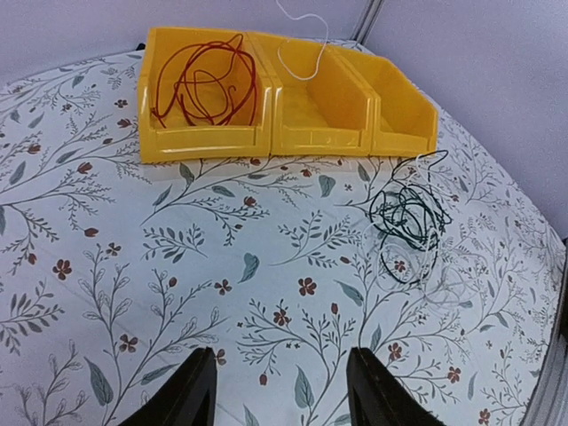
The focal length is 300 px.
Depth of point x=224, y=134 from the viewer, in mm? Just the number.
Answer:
263
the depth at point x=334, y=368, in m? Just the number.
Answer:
0.205
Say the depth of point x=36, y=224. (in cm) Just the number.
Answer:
20.0
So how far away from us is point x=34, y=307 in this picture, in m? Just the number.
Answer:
0.164
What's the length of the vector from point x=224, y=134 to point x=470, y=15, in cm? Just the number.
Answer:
63.2
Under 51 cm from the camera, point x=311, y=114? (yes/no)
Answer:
Yes
